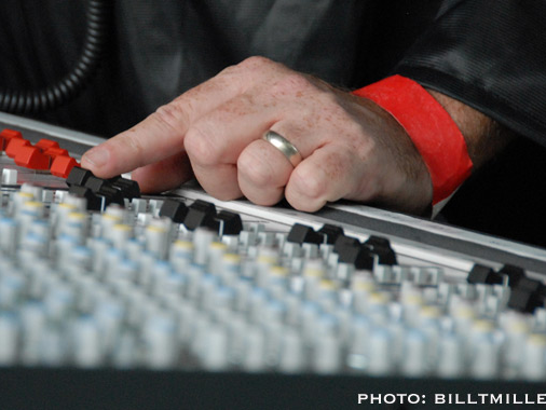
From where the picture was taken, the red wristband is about 575 mm away.
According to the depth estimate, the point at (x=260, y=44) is 737 mm from the camera.
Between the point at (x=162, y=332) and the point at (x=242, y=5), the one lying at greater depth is the point at (x=242, y=5).
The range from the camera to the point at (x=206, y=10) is 746 mm.
